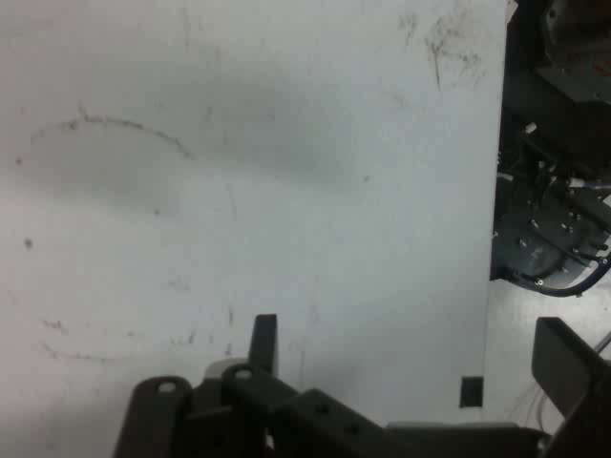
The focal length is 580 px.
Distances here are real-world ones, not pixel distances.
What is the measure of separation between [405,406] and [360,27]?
20.7 cm

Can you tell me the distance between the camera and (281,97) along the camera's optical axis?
28.0 centimetres

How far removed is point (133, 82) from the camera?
0.859 feet

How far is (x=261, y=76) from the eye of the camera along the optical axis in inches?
10.88

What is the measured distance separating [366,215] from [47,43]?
0.17 meters

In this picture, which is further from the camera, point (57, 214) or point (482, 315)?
point (482, 315)

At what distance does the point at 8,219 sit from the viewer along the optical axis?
25.8 cm

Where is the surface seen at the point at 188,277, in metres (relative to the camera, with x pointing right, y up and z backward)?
(-0.058, -0.024, -0.283)

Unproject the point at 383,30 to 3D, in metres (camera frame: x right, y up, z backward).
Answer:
(0.038, 0.099, -0.288)

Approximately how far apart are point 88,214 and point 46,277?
34 millimetres

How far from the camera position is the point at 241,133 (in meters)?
0.28

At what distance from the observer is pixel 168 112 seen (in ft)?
0.88

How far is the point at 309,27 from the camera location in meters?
0.28

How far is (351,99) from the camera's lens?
29.0 cm

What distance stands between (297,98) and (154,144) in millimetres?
72

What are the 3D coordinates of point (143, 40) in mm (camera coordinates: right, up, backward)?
(-73, 84, -260)

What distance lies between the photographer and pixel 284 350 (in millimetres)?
303

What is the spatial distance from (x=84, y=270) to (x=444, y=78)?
0.20m

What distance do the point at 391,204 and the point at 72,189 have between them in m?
0.16

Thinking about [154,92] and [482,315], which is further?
[482,315]
